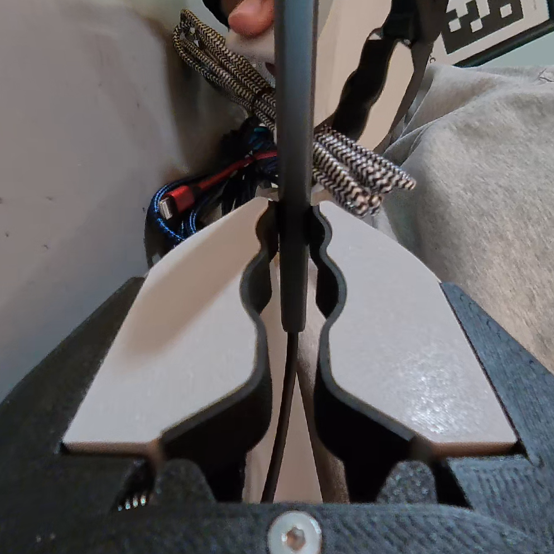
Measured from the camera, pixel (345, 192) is 147mm away.
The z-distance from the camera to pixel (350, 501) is 255mm.
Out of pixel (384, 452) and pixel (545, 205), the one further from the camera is pixel (545, 205).
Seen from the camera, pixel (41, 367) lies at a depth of 80mm.
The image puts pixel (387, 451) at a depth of 69mm.
